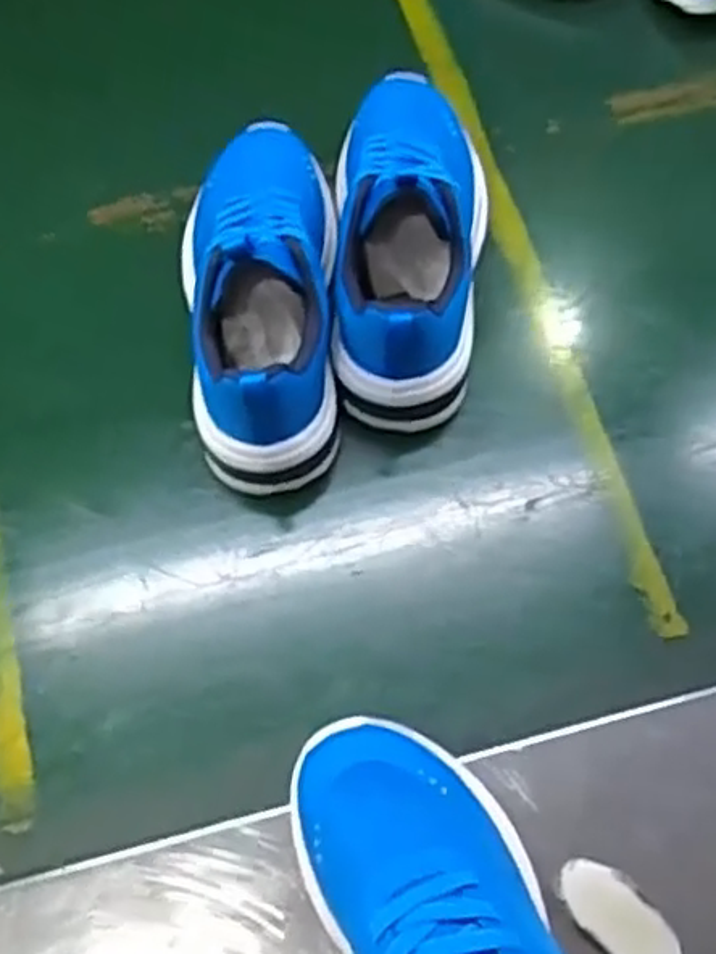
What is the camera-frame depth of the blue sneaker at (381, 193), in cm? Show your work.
Edges: (415, 73), (406, 433)
True size across the line of sight ~ 20.7 cm
Size in pixels = sqrt((415 - 406)**2 + (433 - 73)**2) = 360 px
Focal length ~ 1000 px
Depth = focal length * true size / size in pixels = 1000 * 20.7 / 360 = 57.5 cm
